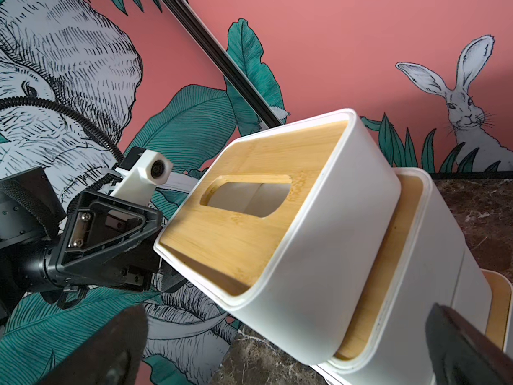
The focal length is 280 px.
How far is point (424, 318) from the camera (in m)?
0.158
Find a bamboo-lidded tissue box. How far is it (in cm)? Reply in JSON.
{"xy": [235, 227], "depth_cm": 18.3}
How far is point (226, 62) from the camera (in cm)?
83.9
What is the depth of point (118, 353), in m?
0.079
